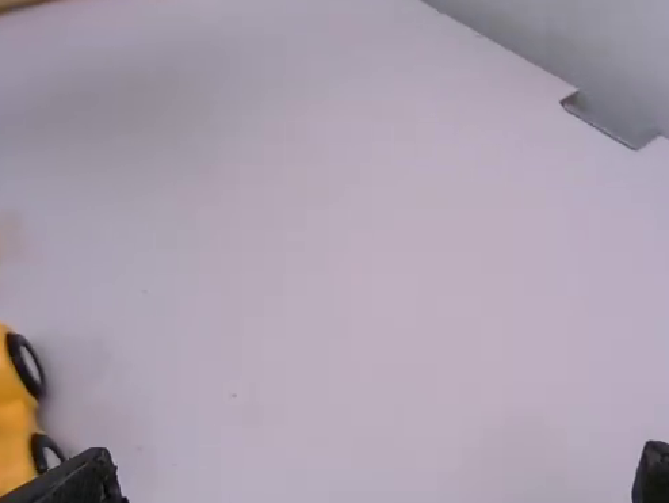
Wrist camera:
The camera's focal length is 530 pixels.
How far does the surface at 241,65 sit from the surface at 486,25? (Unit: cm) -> 20.8 cm
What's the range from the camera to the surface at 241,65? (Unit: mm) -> 388 mm
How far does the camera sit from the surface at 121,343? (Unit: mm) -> 240 mm
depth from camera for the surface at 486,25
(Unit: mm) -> 443 mm
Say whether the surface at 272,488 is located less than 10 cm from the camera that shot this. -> No
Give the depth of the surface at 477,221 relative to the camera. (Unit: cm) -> 28.9 cm
